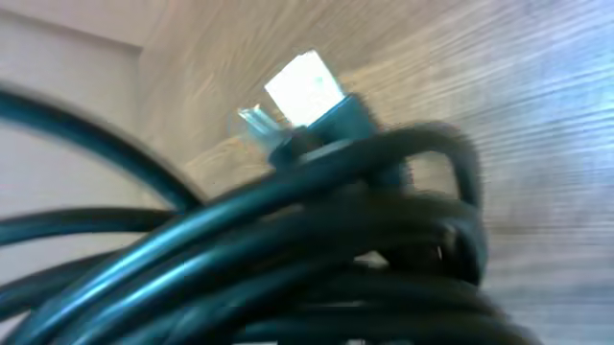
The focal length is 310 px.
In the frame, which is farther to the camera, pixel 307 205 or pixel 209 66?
pixel 209 66

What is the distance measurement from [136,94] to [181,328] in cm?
94.9

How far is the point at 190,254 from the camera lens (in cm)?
6.1

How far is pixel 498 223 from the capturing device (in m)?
0.19

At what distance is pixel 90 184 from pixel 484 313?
88.8cm

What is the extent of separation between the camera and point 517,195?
18.5 centimetres

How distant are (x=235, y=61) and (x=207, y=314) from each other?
1.425 ft

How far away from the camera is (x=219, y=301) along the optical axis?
6.1 cm

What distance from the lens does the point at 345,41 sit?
288 millimetres

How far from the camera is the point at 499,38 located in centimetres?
19.3

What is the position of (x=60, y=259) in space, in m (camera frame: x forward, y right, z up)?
(0.684, -0.541, -0.197)

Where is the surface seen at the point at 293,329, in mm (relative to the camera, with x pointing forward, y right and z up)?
(65, -2, -33)

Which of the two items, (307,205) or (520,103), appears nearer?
(307,205)

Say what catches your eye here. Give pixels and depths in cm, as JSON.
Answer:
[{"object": "coil", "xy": [317, 240], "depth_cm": 6.5}]

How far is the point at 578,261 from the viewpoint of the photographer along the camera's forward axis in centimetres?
16.5

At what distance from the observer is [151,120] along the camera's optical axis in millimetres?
775

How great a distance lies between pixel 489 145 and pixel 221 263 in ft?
0.64

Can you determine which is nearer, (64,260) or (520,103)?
(520,103)
